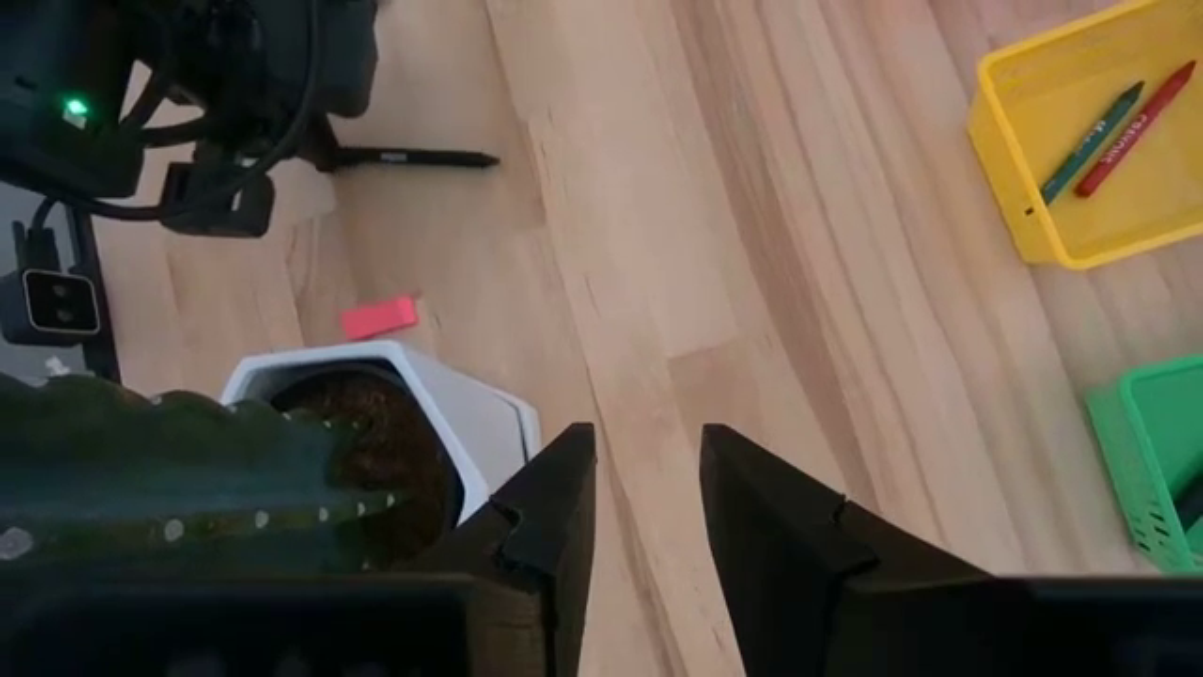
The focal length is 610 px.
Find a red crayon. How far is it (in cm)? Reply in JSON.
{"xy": [1175, 83], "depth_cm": 32.5}
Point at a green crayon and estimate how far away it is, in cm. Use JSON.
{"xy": [1130, 96], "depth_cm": 32.7}
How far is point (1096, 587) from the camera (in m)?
0.036
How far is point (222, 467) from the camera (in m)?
0.160
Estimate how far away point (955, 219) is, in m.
0.346
